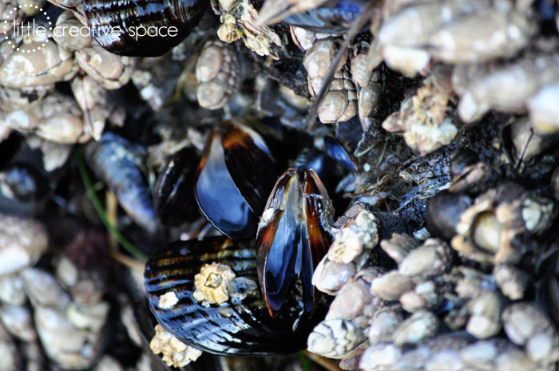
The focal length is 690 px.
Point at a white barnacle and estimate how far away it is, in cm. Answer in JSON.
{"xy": [354, 238], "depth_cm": 28.4}
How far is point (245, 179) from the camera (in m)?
0.35
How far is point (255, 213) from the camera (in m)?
0.34
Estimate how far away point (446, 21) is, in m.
0.23
